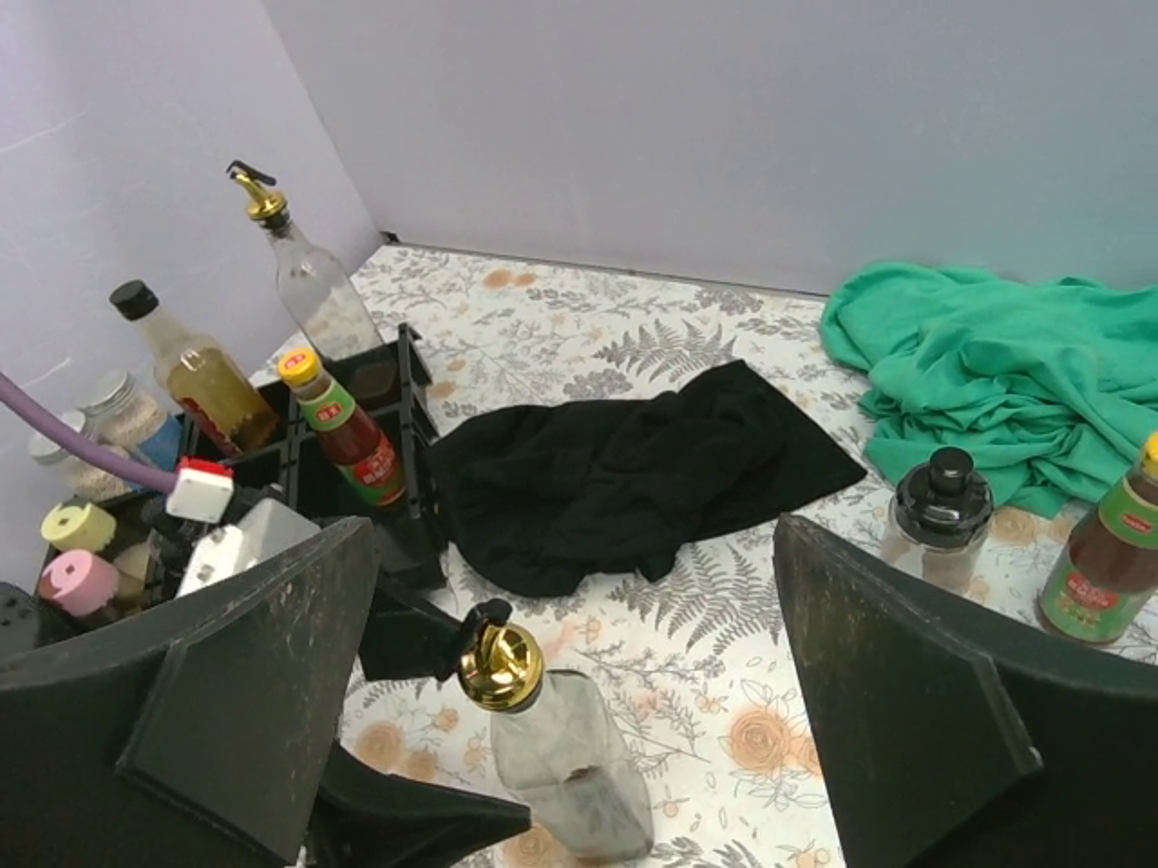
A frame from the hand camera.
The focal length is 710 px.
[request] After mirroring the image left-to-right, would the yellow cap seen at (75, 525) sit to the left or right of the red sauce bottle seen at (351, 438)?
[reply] right
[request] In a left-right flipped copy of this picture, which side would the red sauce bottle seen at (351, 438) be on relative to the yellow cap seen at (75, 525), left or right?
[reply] left
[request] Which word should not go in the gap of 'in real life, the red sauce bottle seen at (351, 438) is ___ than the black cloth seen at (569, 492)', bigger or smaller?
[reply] bigger
